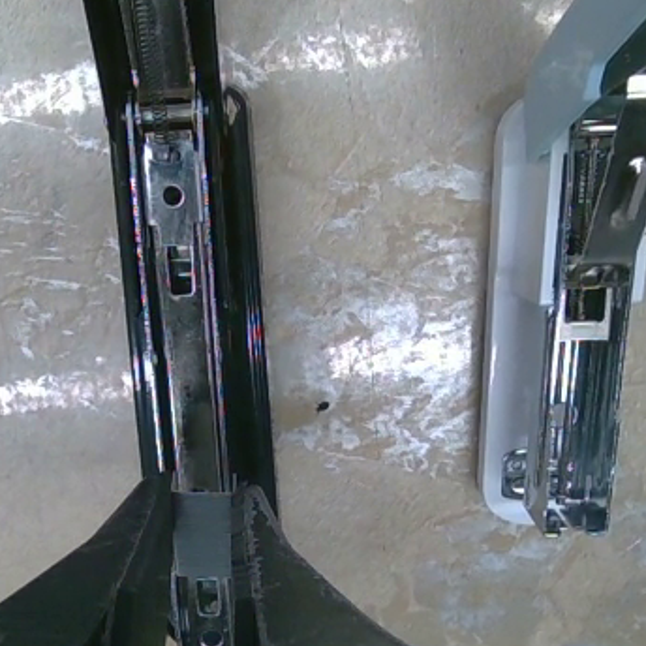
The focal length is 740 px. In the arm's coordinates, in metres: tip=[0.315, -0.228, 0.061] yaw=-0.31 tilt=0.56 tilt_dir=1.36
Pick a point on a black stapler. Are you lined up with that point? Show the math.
Black stapler: pixel (179, 239)
Going straight down, the gripper lands at: (208, 469)
Gap right in the picture ≈ -0.005 m
Gap up in the picture ≈ 0.050 m
Picture right, in the arm's axes = (cos(yaw), sin(yaw)) = (cos(-0.31), sin(-0.31)) = (0.952, -0.305)
Picture up, in the arm's axes = (-sin(yaw), cos(yaw)) = (0.305, 0.952)
Move = gap right · picture right + gap up · picture up = -0.005 · (0.952, -0.305) + 0.050 · (0.305, 0.952) = (0.010, 0.049) m
Target = tip + move = (0.315, -0.228) + (0.010, 0.049) = (0.325, -0.179) m
Distance to move = √(0.010² + 0.049²) = 0.050 m
Lined up (within 0.02 m)? 0.050 ≥ 0.02, so no
